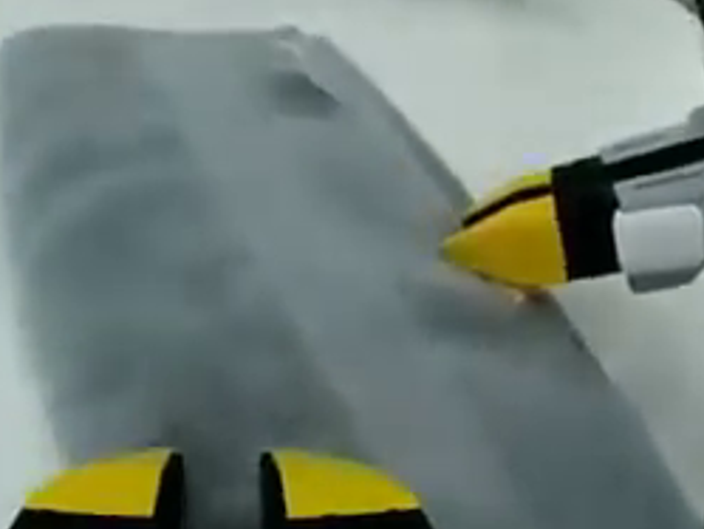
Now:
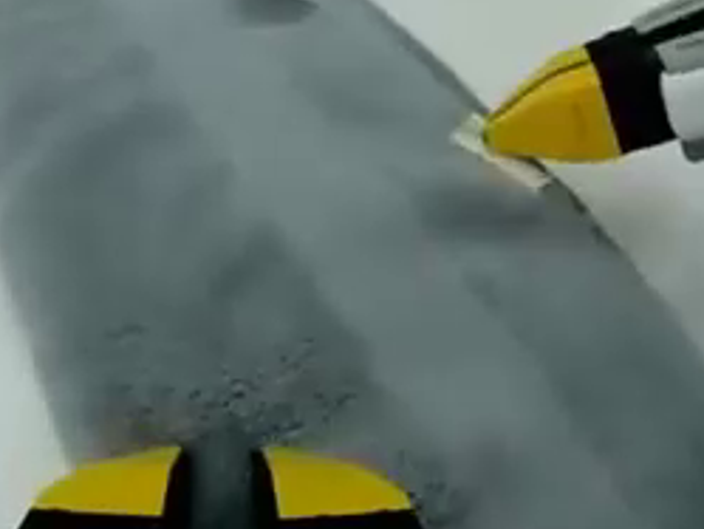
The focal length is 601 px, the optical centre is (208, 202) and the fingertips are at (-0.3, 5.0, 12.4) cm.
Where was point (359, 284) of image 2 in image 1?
[353, 364]
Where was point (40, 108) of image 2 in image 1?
[74, 168]
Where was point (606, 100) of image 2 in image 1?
[559, 230]
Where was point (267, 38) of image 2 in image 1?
[292, 129]
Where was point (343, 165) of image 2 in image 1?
[346, 258]
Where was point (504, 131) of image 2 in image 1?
[462, 248]
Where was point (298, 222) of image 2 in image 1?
[302, 304]
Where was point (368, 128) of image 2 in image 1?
[372, 227]
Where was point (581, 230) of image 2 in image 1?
[559, 335]
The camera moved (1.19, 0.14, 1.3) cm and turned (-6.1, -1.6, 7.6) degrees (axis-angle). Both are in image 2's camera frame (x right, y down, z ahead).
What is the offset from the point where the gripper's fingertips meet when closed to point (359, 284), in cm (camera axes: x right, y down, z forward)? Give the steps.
In image 1: (353, 364)
Lens distortion: too large to triangulate
Estimated depth ≈ 15.5 cm
Right of the camera = (x − centre x) × depth / focal length = (359 − 208) × 15.5 / 601 = 3.9 cm
Down from the camera = (y − centre y) × depth / focal length = (284 − 202) × 15.5 / 601 = 2.1 cm
From the fingertips = (right, down, depth) − fingertips = (3.9, 2.1, 15.5) − (-0.3, 5.0, 12.4) = (4.2, -2.9, 3.1) cm
Between the fingers? no
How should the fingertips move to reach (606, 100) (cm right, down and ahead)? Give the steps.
In image 1: (559, 230)
Lens distortion: too large to triangulate
Estimated depth ≈ 15.3 cm
Right of the camera ≈ 12.2 cm
Down from the camera ≈ -3.1 cm
From the fingertips = (right, down, depth) − fingertips = (12.2, -3.1, 15.3) − (-0.3, 5.0, 12.4) = (12.5, -8.1, 2.9) cm
Between the fingers? no
